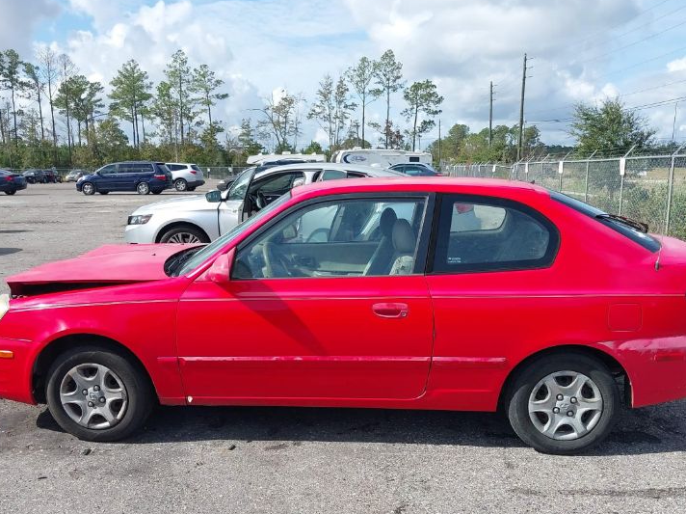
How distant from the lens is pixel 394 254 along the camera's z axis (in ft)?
12.7

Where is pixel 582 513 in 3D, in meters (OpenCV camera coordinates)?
(1.20, 1.29, 3.21)

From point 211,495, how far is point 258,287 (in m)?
1.17

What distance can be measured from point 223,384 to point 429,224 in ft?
5.14

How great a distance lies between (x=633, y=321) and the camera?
3650mm

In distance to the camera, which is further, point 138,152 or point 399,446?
point 138,152

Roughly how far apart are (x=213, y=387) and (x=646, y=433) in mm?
2782

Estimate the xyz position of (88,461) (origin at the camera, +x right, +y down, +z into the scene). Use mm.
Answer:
(-1517, 1216, 3868)

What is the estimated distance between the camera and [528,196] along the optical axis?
3885mm

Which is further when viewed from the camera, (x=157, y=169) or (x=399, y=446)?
(x=157, y=169)

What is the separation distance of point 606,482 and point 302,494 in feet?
5.49

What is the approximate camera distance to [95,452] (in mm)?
3979

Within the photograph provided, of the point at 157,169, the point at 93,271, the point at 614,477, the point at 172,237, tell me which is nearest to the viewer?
the point at 614,477

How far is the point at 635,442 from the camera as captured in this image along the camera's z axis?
4022 millimetres

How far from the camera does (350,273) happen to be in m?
3.90

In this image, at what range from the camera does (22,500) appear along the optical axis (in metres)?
3.44

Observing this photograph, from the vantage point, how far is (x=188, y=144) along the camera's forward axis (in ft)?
239

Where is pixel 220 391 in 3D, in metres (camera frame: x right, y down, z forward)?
(-0.75, 0.81, 3.94)

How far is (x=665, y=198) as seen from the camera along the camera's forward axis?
13579 mm

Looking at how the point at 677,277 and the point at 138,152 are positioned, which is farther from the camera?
the point at 138,152

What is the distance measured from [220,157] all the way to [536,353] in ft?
232

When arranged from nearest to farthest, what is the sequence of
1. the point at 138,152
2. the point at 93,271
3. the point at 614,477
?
the point at 614,477 → the point at 93,271 → the point at 138,152

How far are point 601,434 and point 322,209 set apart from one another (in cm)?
215
